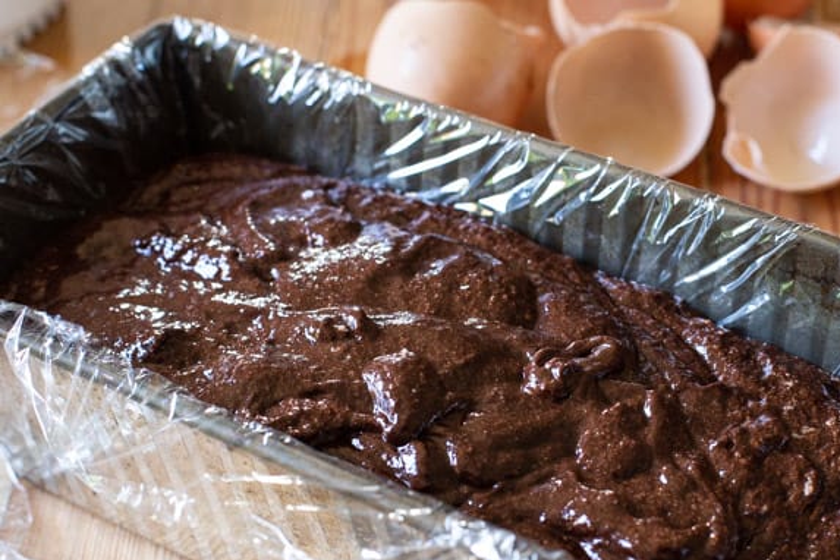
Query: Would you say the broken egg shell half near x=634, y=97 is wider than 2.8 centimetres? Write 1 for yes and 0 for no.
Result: 1
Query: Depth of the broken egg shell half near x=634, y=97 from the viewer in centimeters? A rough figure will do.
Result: 48 centimetres.
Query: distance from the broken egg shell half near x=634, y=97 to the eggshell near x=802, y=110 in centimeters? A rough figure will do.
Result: 4 centimetres.
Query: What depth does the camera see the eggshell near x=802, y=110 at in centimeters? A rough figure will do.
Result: 48 centimetres.
